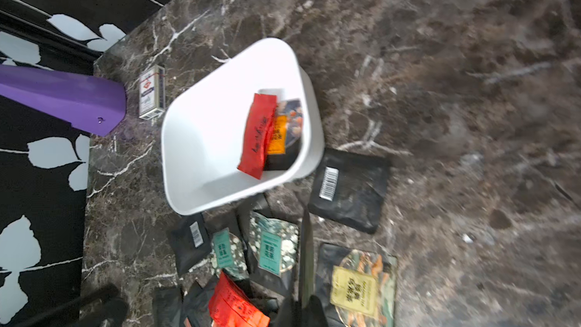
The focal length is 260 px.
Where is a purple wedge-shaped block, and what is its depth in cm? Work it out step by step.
Location: (80, 98)
Opposite edges: (50, 114), (61, 71)
Size in the image = √((61 - 50)² + (114 - 71)²) = 44 px
Actual size ≈ 8.2 cm
Distance from the camera = focal length × actual size / size in the image = 260 × 8.2 / 44 = 48.5 cm
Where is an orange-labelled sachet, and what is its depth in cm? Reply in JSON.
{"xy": [238, 317], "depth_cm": 32.9}
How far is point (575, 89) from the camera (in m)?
0.21
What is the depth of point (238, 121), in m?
0.40
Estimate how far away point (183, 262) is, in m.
0.42
